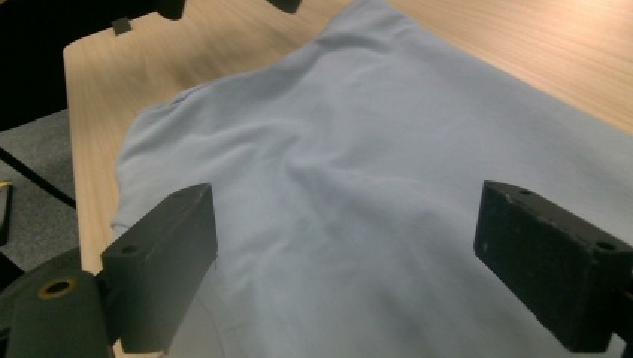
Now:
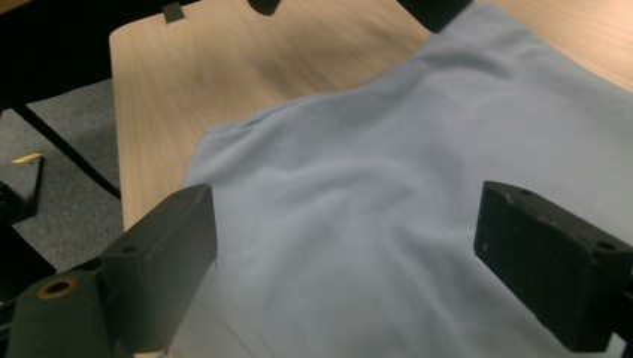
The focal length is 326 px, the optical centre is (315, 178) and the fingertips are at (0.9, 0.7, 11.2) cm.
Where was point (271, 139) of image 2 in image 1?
[192, 112]
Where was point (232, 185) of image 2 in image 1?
[161, 150]
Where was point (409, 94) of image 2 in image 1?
[307, 70]
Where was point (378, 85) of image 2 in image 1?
[280, 64]
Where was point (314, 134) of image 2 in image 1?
[229, 106]
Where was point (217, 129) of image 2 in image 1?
[149, 108]
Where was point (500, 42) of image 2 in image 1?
[380, 25]
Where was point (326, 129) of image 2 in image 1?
[238, 101]
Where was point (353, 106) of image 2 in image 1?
[259, 82]
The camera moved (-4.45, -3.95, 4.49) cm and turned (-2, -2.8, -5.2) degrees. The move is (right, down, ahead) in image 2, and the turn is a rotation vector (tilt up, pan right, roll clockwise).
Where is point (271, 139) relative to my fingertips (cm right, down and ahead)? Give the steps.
Match in image 1: (192, 112)
Lens distortion: small
Corrected for the turn = (192, 112) rotated by (2, 2.8, 5.2) degrees = (216, 91)
Parallax in x = 216 - 271 = -55 px
Pixels from centre = 216 - 315 = -99 px
Depth = (focal length * move right - pixels from centre * move ahead) / parallax = (326 * (-4.45) - (-99) * 4.49) / (-55) = (-1450.7 - (-444.51)) / (-55) = -1006.19 / (-55) = 18.3 cm
Right of the camera = (x - centre x) * depth / focal length = (271 - 315) * 18.3 / 326 = -2.5 cm
Down from the camera = (y - centre y) * depth / focal length = (139 - 178) * 18.3 / 326 = -2.2 cm
Offset = (right, down, depth) - fingertips = (-2.5, -2.2, 18.3) - (0.9, 0.7, 11.2) = (-3.4, -2.9, 7.1) cm
Would closing now pinch that exact spot? no
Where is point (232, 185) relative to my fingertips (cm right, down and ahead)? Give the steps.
Match in image 1: (161, 150)
Lens distortion: small
Corrected for the turn = (161, 150) rotated by (2, 2.8, 5.2) degrees = (183, 126)
Parallax in y = 126 - 185 = -59 px
Pixels from centre = 126 - 178 = -52 px
Depth = (focal length * move down - pixels from centre * move ahead) / parallax = (326 * (-3.95) - (-52) * 4.49) / (-59) = (-1287.7 - (-233.48)) / (-59) = -1054.22 / (-59) = 17.9 cm
Right of the camera = (x - centre x) * depth / focal length = (232 - 315) * 17.9 / 326 = -4.6 cm
Down from the camera = (y - centre y) * depth / focal length = (185 - 178) * 17.9 / 326 = 0.4 cm
Offset = (right, down, depth) - fingertips = (-4.6, 0.4, 17.9) - (0.9, 0.7, 11.2) = (-5.5, -0.3, 6.7) cm
Would closing now pinch that exact spot? no
